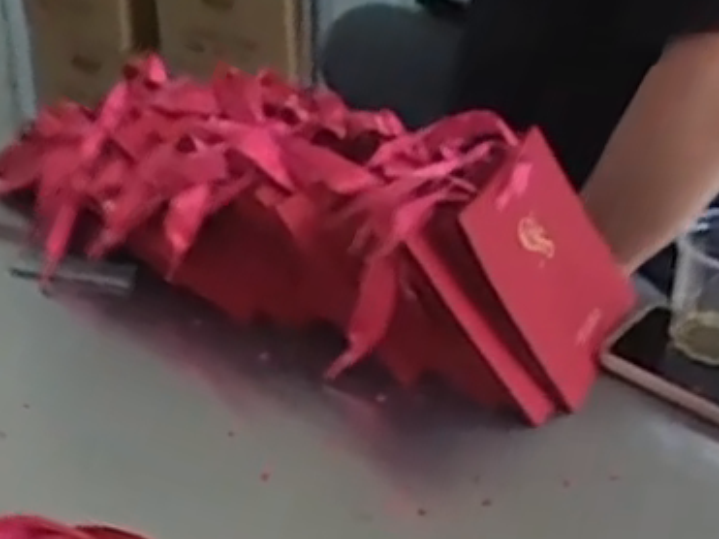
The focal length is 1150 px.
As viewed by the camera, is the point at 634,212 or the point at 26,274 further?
the point at 634,212

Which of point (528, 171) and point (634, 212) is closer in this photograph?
point (528, 171)

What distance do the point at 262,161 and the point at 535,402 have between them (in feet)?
0.76

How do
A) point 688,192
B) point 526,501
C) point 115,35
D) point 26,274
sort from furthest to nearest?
point 115,35
point 688,192
point 26,274
point 526,501

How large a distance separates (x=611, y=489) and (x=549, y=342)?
0.359ft

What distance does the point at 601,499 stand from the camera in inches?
25.20

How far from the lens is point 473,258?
688 mm

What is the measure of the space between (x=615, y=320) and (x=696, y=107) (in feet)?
0.98

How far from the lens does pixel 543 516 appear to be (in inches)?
24.85

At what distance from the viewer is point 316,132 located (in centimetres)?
80.8

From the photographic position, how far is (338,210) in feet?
2.42

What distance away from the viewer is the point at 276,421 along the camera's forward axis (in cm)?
73.8

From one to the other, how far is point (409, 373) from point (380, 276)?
6.5 cm

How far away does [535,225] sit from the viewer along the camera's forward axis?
2.406 ft

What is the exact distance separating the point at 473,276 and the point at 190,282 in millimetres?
203

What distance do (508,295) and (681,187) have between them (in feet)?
1.28

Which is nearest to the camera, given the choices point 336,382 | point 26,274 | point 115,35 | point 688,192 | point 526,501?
point 526,501

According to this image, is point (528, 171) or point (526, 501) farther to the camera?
point (528, 171)

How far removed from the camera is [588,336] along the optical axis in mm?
740

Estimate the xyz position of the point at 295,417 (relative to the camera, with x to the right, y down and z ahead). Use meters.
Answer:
(-0.041, 0.094, 0.732)

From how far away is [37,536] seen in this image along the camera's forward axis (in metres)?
0.55

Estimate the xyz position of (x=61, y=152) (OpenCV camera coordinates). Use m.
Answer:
(-0.217, -0.085, 0.836)

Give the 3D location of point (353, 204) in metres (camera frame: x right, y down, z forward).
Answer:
(-0.004, -0.041, 0.730)
